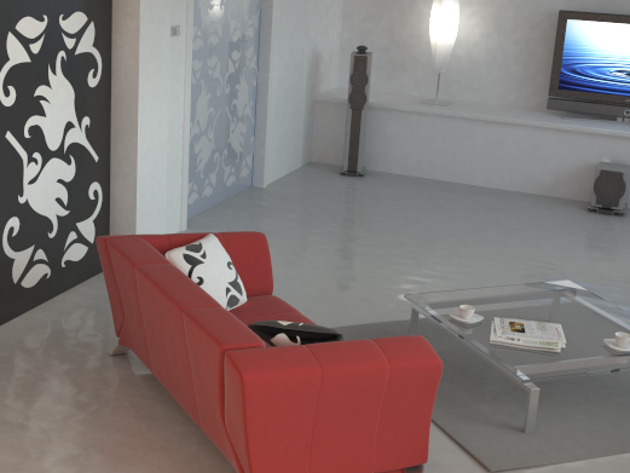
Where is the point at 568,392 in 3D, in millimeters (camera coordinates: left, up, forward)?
(-1300, -803, 5709)

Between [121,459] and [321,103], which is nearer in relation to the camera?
[121,459]

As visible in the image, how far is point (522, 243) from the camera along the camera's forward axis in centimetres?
822

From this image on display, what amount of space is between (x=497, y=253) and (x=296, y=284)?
1.73 meters

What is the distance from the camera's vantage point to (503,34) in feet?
32.9

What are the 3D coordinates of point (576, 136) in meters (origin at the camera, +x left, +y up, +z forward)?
(-2.22, 0.86, 9.44)

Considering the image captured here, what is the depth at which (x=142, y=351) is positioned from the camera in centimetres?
522

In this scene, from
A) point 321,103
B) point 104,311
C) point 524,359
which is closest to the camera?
point 524,359

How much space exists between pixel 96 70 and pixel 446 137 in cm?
419

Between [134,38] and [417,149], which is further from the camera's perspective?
[417,149]

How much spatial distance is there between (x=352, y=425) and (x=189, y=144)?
391 centimetres

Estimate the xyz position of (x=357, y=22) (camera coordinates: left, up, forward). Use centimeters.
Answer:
(-41, 208, 1049)

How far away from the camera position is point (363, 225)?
8405 millimetres

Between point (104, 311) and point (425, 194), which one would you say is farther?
point (425, 194)

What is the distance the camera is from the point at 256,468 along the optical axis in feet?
13.7

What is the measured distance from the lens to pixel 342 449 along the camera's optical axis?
172 inches

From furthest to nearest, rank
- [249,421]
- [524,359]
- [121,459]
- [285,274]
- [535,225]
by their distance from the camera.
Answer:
[535,225], [285,274], [524,359], [121,459], [249,421]

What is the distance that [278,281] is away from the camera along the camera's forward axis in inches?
278

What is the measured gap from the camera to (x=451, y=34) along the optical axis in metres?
9.86

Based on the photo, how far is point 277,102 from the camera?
9335mm

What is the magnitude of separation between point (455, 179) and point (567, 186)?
98 centimetres

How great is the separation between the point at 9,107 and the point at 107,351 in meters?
1.44

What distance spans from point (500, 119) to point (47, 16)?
15.8 feet
